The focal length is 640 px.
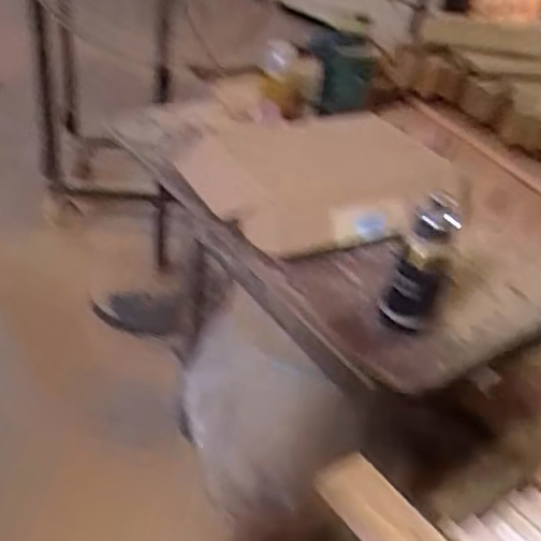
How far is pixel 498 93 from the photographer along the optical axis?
1.199 m

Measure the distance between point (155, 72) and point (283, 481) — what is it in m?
1.086

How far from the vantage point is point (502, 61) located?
1.132m

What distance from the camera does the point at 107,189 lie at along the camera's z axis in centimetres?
233.0

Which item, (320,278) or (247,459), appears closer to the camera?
(320,278)

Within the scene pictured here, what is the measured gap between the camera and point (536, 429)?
134.3 centimetres

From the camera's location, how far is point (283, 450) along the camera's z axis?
130.4cm

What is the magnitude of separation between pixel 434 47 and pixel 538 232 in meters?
0.401

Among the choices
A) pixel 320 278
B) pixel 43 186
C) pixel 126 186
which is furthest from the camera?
pixel 43 186

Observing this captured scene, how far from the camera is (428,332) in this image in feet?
2.761

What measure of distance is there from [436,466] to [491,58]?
858mm

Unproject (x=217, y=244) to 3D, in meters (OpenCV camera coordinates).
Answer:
(-0.097, -0.048, 1.170)

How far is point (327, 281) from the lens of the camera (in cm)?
95.5

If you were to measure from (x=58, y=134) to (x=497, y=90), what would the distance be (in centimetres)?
201.9

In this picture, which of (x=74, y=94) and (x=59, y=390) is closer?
(x=59, y=390)

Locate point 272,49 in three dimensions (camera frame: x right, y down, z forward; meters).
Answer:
(0.003, -0.428, 1.248)

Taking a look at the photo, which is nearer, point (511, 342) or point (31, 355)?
point (511, 342)

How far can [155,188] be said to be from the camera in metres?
2.160

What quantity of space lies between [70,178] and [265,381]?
1546 millimetres

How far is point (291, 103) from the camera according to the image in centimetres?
129.2

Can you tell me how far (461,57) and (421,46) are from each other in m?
0.102

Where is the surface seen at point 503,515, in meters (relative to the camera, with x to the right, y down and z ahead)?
(0.205, 0.215, 0.564)

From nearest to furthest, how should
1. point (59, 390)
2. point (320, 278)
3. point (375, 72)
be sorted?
point (320, 278) → point (375, 72) → point (59, 390)
